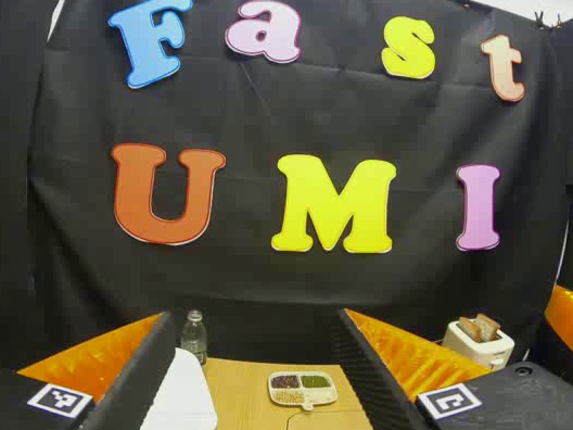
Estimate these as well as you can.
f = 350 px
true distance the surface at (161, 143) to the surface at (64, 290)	21.7 inches.
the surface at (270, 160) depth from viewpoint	34.5 inches.
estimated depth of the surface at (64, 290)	32.0 inches.
